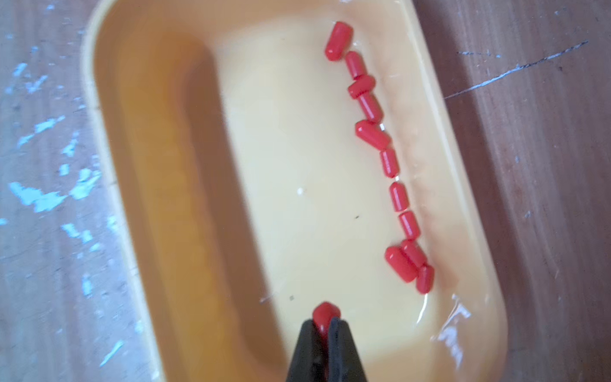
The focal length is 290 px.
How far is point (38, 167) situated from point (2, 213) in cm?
3.7

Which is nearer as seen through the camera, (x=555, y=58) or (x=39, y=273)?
(x=555, y=58)

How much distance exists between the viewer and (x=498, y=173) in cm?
19.5

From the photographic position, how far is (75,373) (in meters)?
0.217

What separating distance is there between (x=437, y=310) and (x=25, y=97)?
32.1 centimetres

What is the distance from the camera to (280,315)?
20.6 centimetres

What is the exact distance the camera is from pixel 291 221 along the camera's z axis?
20.6 cm

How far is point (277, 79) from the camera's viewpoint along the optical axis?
0.207 metres

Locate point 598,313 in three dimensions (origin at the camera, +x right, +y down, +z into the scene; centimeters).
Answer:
(20.6, 8.0, 18.9)

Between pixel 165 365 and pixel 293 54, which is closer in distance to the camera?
pixel 165 365

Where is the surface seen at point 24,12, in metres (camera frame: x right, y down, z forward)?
(-0.202, -0.121, 0.223)

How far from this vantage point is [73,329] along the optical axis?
218 millimetres

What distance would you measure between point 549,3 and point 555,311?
210mm

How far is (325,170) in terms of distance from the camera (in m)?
0.204

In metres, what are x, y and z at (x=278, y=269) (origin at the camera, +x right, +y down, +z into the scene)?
(-0.018, 0.050, 0.207)

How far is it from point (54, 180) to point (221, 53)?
0.142 meters

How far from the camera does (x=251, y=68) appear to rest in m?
0.209

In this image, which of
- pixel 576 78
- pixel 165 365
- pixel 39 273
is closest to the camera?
pixel 165 365

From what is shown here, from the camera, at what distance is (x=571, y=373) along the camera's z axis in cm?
19.0

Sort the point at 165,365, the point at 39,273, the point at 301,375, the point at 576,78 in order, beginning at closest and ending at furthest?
the point at 301,375
the point at 165,365
the point at 576,78
the point at 39,273

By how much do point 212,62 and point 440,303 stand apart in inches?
8.87

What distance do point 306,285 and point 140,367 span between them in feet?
0.400
